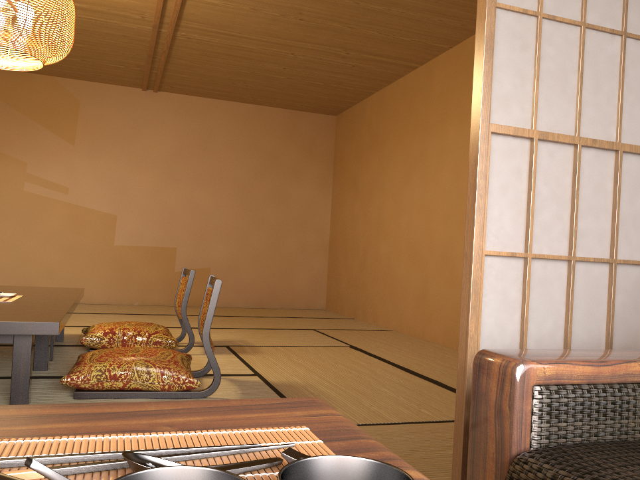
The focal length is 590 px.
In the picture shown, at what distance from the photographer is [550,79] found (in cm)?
314

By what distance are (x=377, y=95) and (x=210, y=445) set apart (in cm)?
621

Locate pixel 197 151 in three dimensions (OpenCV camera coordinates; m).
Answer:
(-1.46, -1.05, 7.04)

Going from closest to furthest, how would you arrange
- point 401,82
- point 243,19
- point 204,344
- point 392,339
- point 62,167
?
point 204,344
point 243,19
point 392,339
point 401,82
point 62,167

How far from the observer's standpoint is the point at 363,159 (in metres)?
6.67

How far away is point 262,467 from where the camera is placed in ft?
1.50

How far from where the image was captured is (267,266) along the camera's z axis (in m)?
7.30

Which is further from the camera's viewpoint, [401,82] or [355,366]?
[401,82]

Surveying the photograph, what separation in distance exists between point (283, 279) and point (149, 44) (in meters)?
3.24

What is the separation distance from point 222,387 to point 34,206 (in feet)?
14.9

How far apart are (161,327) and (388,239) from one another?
2.73 meters

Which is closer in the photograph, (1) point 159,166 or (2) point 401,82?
(2) point 401,82

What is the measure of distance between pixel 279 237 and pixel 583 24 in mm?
5997

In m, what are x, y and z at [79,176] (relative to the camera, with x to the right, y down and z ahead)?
(-2.70, -0.71, 6.60)

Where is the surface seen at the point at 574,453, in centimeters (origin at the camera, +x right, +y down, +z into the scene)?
(37, 31, 86)

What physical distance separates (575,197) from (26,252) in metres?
6.26

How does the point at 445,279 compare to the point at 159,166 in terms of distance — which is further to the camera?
the point at 159,166

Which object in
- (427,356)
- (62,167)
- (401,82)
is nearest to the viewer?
(427,356)

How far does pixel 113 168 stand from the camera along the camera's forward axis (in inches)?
265

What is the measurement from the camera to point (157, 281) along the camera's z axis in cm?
687

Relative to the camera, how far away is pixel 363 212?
6577 millimetres

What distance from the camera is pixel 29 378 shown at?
93.5 inches

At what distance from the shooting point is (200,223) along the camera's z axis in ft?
23.1
